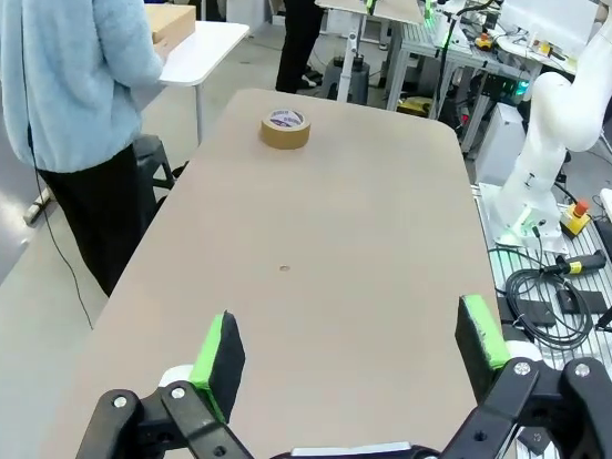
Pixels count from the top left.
> How wide should I open the fingers to get around the tape roll?
108 mm
> Q: distance between the person @ column 71, row 48 and the box @ column 171, row 22?
640 mm
> Seen from the camera, which is farther off, the tape roll or the person?
the tape roll
> Along the viewing direction, how far away is the box?
1201 mm
